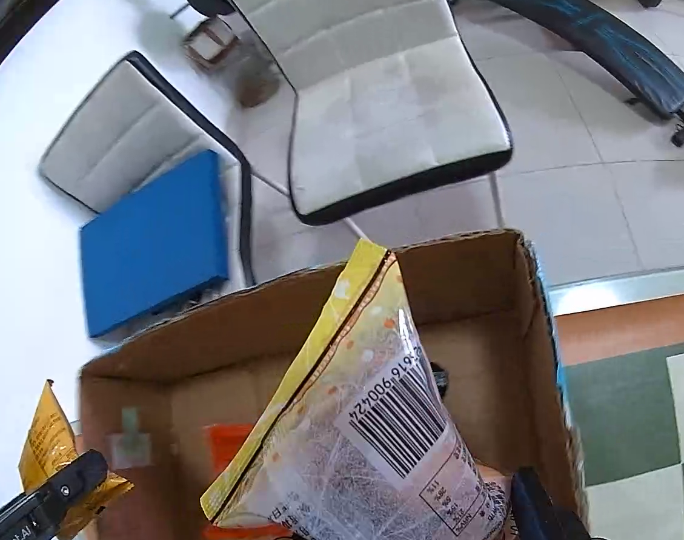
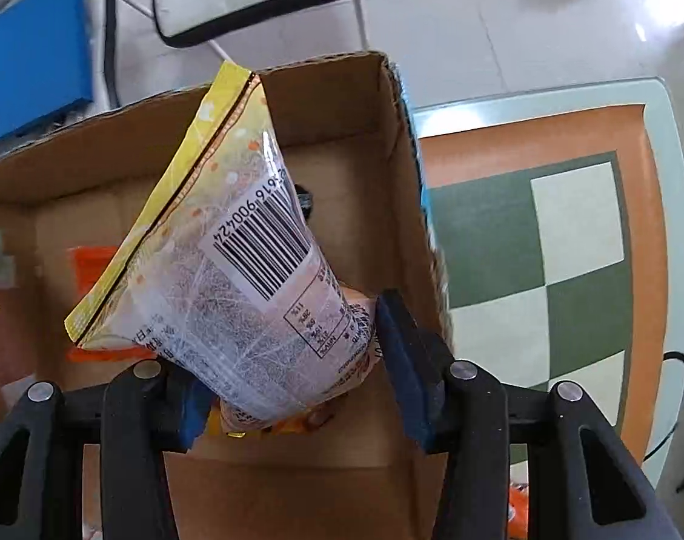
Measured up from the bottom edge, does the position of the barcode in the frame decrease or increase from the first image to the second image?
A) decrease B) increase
B)
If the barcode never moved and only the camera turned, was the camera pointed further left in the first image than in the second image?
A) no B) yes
B)
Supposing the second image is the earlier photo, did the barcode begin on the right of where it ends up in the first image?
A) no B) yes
A)
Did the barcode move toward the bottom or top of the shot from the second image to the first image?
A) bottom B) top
A)
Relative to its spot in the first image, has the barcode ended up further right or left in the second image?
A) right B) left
B)
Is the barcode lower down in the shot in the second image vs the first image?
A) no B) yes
A)
